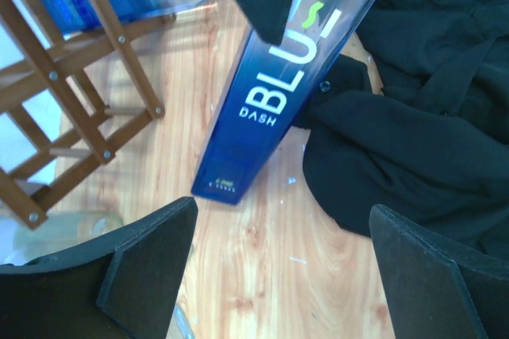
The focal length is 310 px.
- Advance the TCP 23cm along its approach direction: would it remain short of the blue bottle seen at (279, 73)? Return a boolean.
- false
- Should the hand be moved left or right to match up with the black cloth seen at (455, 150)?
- Looks like right.
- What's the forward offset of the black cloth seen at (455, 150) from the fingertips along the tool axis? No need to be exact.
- Roughly 9cm.
